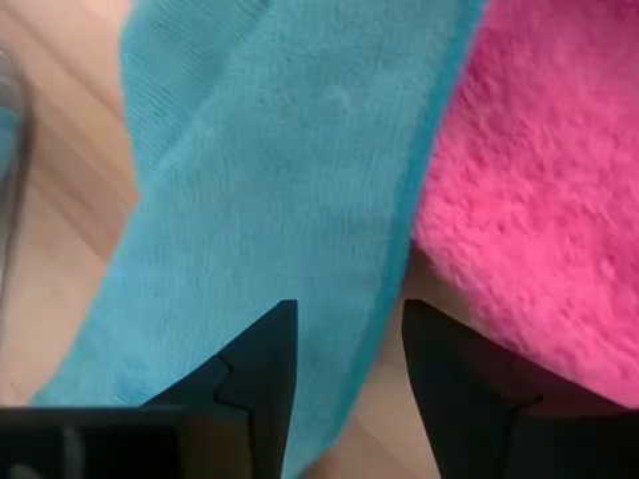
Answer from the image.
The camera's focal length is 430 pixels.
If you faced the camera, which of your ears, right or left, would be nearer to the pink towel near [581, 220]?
left
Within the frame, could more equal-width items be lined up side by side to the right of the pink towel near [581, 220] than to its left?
no
